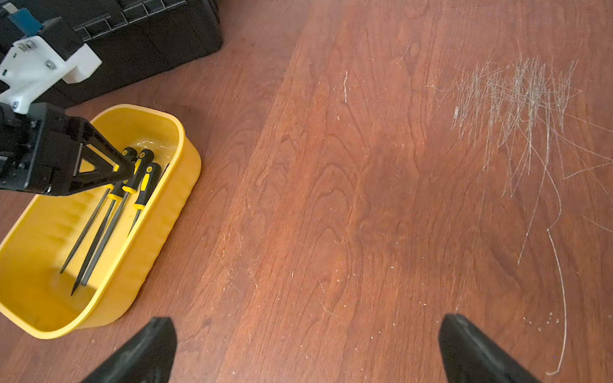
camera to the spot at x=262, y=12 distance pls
19.1 inches

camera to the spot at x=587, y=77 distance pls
12.5 inches

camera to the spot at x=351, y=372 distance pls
10.3 inches

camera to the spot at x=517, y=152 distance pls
11.9 inches

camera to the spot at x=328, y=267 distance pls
11.8 inches

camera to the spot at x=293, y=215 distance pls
13.0 inches

